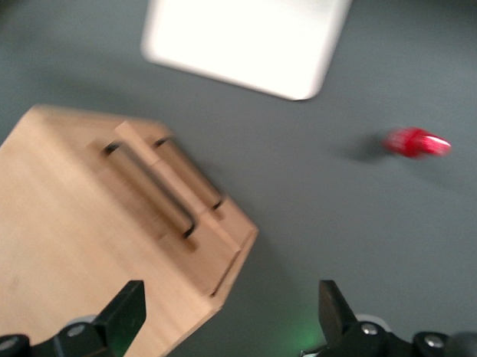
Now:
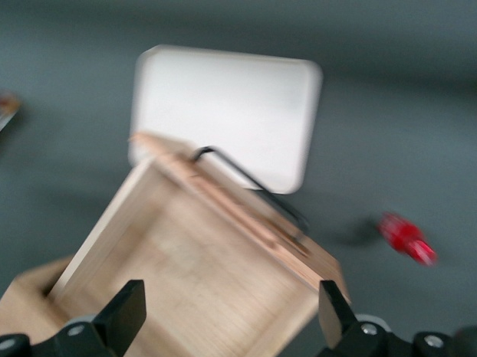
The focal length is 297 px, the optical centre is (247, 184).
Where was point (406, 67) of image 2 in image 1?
out of view
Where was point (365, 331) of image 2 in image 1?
on the gripper
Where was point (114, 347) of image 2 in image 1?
on the gripper
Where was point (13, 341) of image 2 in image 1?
on the gripper
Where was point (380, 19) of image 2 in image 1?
out of view
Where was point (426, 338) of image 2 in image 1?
on the gripper
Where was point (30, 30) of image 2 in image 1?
out of view
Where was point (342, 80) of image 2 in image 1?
out of view
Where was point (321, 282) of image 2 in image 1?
on the gripper
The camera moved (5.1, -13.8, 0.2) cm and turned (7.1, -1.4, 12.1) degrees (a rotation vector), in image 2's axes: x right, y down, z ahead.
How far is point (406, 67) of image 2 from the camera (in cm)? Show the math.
Same point in image 1: out of view, so can't triangulate
Depth ~ 55.0 cm
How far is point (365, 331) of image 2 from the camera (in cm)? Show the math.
Same point in image 1: it moves with the camera, so can't triangulate
Depth ~ 9.6 cm
